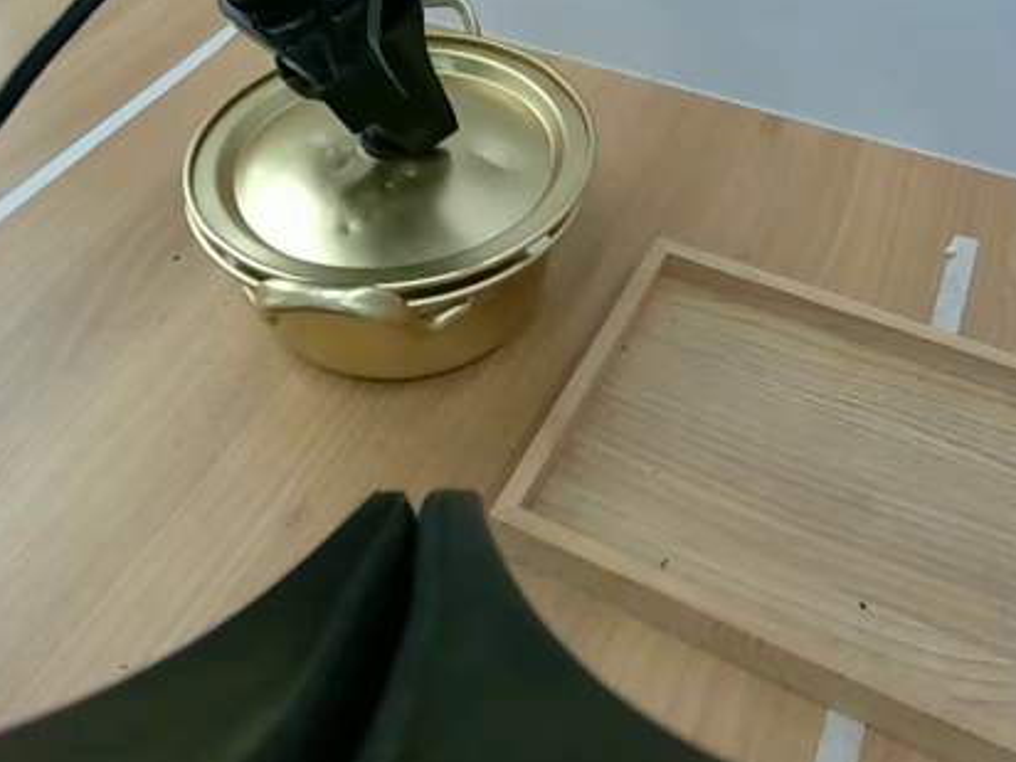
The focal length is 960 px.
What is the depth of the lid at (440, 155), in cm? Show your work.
Physical size ~ 16.8 cm
Opposite edges: (194, 225), (586, 115)
Size in the image = sqrt((586 - 194)**2 + (225 - 115)**2) = 407 px
Distance from the camera = focal length * physical size / size in the image = 960 * 16.8 / 407 = 39.6 cm
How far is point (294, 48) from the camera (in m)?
0.321
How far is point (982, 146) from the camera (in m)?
0.496
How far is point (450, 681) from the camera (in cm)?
7.1
